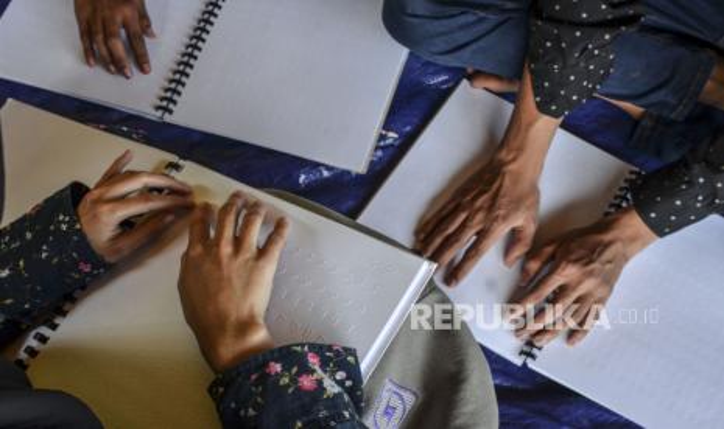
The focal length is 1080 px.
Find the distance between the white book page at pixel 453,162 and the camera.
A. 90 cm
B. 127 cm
B.

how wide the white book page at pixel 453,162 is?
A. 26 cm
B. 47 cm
A.

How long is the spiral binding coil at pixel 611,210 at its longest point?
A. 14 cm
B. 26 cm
B.

